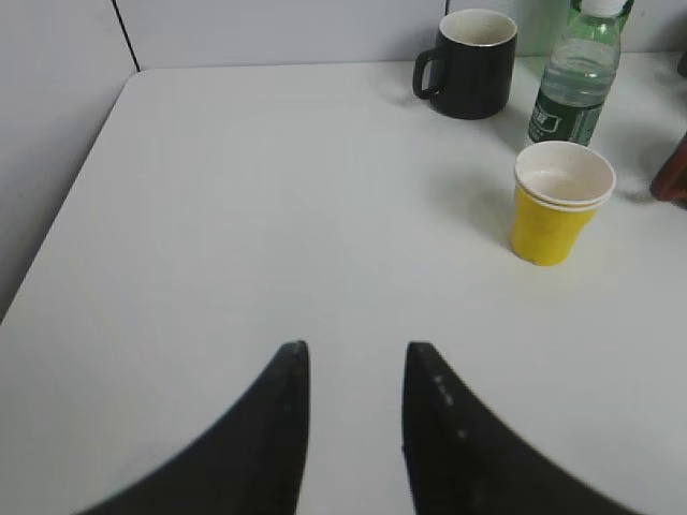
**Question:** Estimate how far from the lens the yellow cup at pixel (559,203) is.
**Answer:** 15.1 inches

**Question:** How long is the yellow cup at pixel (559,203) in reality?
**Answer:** 3.9 inches

